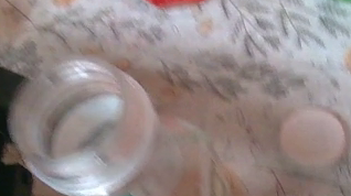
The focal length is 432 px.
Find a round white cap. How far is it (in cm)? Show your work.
Position in the image: (313, 139)
Endpoints: (280, 137), (347, 137)
Span in pixels = 347 - 280 = 67 px
True span ≈ 4.0 cm
Distance = focal length × true span / span in pixels = 432 × 4.0 / 67 = 25.8 cm
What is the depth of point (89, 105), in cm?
13.4
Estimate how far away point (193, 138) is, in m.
0.18
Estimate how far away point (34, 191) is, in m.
0.29
